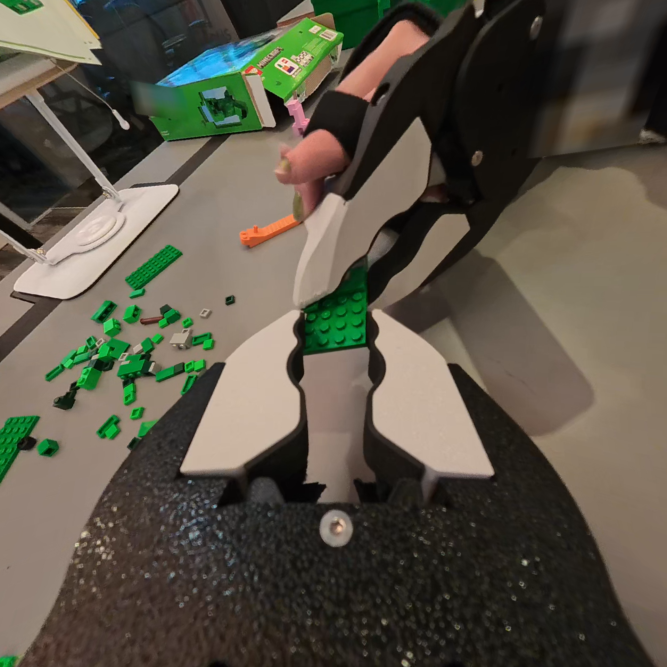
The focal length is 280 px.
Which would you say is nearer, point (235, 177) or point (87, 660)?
point (87, 660)

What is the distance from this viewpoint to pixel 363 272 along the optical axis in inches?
5.71

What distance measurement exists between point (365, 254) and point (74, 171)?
415.6 cm

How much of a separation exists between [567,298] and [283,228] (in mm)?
244

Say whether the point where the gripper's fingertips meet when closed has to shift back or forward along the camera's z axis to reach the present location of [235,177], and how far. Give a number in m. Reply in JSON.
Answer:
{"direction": "forward", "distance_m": 0.255}

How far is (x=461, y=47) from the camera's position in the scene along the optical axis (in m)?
0.101

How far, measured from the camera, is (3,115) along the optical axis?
8.010 ft

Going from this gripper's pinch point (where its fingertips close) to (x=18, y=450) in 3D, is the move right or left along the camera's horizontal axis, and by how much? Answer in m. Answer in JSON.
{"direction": "left", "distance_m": 0.251}

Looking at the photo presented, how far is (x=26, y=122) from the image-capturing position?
8.348 feet

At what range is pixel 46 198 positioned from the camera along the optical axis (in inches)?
113.36

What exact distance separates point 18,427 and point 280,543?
1.034 ft

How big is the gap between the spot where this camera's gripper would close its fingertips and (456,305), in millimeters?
97

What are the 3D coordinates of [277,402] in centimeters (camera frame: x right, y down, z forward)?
(-1.6, 1.9, 7.9)

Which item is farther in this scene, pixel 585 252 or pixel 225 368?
pixel 585 252

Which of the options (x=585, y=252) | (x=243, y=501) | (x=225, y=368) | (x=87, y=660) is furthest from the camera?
(x=585, y=252)

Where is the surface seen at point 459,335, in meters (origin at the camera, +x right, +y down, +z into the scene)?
(0.081, 0.001, 0.179)

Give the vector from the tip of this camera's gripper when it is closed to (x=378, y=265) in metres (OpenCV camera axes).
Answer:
(0.024, -0.028, 0.009)

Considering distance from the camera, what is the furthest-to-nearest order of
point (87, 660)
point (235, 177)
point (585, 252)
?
1. point (235, 177)
2. point (585, 252)
3. point (87, 660)

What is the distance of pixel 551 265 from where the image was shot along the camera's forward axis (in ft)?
0.621

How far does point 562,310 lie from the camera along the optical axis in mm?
170

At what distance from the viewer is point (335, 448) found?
0.531 feet

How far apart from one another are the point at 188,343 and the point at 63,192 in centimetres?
415.4

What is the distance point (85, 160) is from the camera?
38.7cm

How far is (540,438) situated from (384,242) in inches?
5.28

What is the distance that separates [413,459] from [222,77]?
57.7cm

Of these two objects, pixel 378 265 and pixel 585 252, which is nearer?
pixel 378 265

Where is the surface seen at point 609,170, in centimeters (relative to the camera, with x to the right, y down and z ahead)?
(21.7, -12.8, 22.0)
